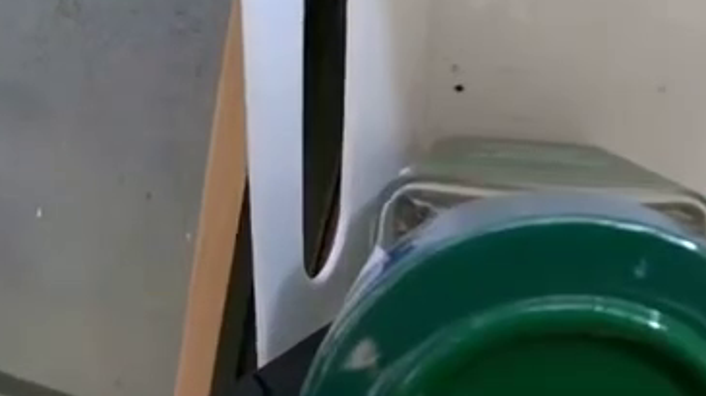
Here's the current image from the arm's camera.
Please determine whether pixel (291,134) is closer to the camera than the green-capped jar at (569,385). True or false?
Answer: False
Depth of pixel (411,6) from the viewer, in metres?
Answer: About 0.137 metres
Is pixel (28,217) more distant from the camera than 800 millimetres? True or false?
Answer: True
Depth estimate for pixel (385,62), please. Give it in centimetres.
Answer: About 13.2 centimetres
